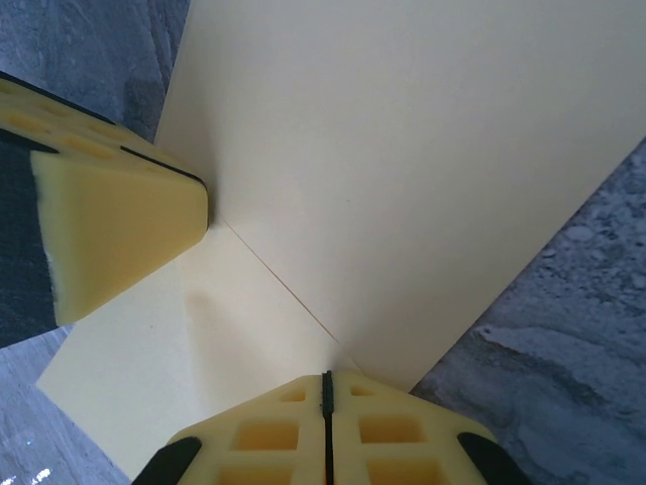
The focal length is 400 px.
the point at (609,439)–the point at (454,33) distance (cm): 7.3
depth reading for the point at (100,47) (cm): 11.9
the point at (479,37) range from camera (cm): 6.4
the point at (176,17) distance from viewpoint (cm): 10.0
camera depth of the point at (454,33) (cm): 6.6
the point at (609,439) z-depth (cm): 6.5
